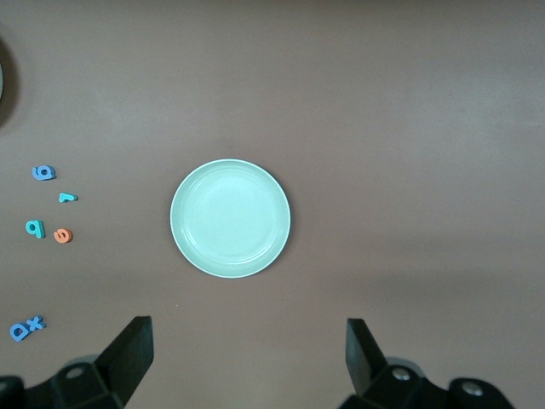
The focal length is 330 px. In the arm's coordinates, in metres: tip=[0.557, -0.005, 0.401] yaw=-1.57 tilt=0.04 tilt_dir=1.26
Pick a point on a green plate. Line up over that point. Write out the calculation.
Green plate: at (230, 209)
Where the gripper would land: (275, 216)
Error right in the picture ≈ -0.076 m
Error up in the picture ≈ 0.013 m
Picture right, in the arm's axes = (cos(yaw), sin(yaw)) = (cos(-1.57), sin(-1.57)) = (0.001, -1.000)
Picture up, in the arm's axes = (-sin(yaw), cos(yaw)) = (1.000, 0.001)
Move = error right × picture right + error up × picture up = -0.076 × (0.001, -1.000) + 0.013 × (1.000, 0.001) = (0.013, 0.076) m
Target = tip + move = (0.557, -0.005) + (0.013, 0.076) = (0.570, 0.071) m
Distance to move = √(0.013² + 0.076²) = 0.077 m
Already lined up (within 0.02 m)? 0.077 ≥ 0.02, so no
